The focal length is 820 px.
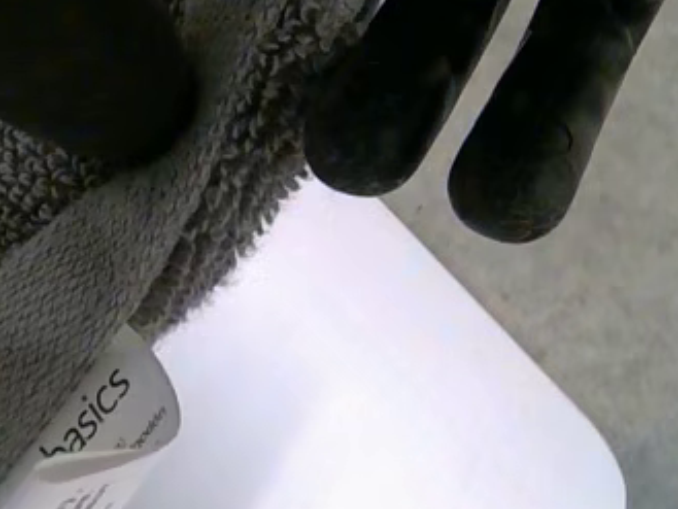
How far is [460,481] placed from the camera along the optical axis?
0.455 meters

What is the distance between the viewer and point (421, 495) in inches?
16.51

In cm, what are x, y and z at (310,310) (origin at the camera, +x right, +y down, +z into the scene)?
(-1.7, 3.2, 47.0)

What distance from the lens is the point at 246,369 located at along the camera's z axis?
1.275 ft

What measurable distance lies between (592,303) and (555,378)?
0.227 ft

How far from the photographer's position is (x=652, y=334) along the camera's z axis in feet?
2.045

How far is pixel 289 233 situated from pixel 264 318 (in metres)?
0.102

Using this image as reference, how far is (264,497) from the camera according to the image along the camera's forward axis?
33.7 centimetres

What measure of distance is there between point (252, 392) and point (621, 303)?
0.350 m

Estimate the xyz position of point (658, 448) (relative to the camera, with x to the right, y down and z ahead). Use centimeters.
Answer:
(24.4, 14.9, 64.9)

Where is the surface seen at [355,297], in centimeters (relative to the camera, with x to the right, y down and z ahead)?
(0.9, 2.7, 52.1)

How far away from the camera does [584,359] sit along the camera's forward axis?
64.6cm

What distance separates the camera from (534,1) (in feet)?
1.896

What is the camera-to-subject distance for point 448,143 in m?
0.627

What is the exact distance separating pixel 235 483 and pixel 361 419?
11.0 centimetres

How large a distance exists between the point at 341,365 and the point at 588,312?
0.866 ft

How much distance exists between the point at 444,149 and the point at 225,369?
0.315m

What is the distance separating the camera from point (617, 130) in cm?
58.6
